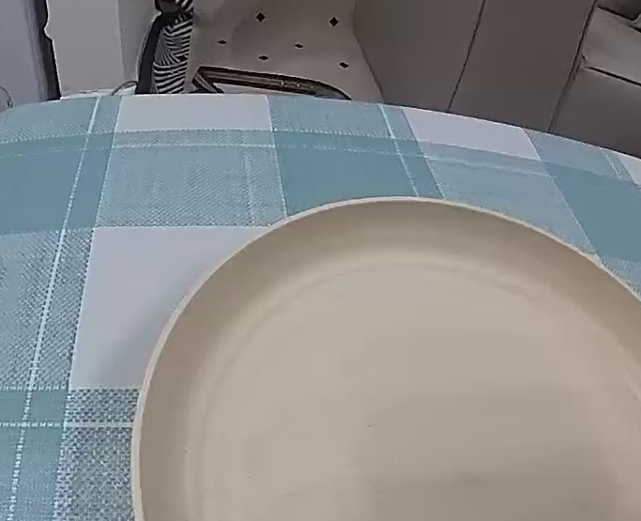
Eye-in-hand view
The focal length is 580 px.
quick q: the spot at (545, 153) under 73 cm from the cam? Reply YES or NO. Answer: YES.
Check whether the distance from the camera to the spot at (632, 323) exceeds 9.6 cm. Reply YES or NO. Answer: YES.
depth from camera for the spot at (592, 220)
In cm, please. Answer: 28.2 cm.
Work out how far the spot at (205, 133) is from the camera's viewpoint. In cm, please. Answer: 27.4 cm.
